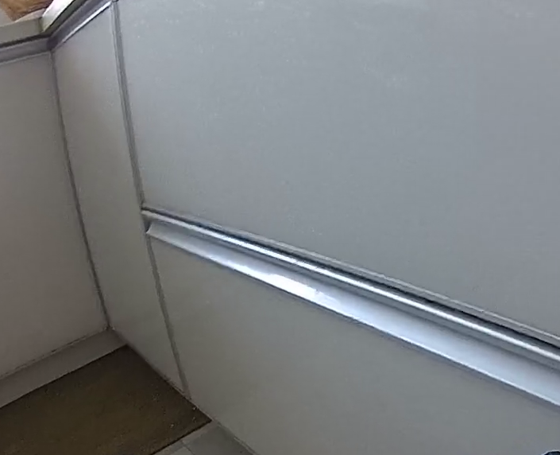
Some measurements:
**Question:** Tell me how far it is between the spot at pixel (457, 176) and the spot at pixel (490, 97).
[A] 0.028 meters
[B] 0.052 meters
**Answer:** [B] 0.052 meters

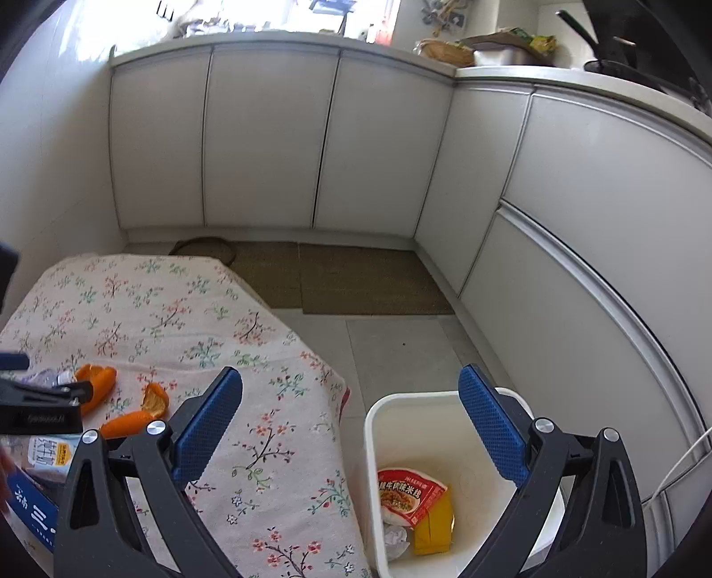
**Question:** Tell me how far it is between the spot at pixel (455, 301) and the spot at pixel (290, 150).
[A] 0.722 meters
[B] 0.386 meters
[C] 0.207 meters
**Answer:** [A] 0.722 meters

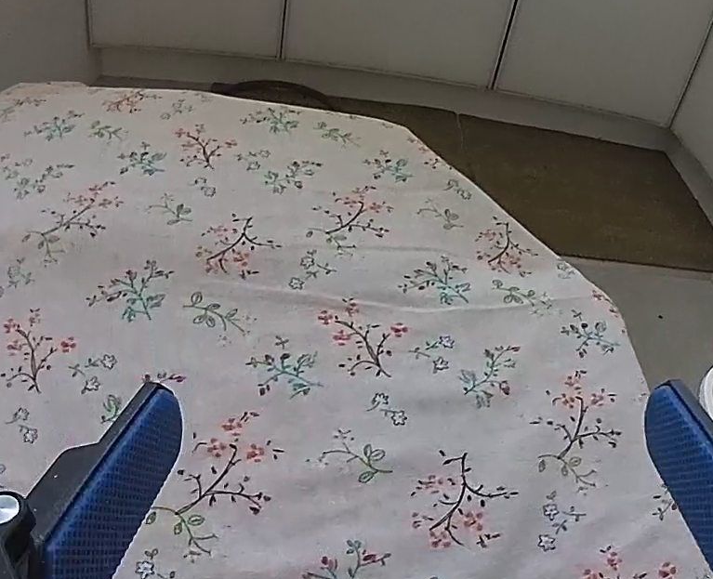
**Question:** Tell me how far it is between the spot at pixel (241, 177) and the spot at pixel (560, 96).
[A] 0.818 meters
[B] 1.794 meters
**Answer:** [A] 0.818 meters

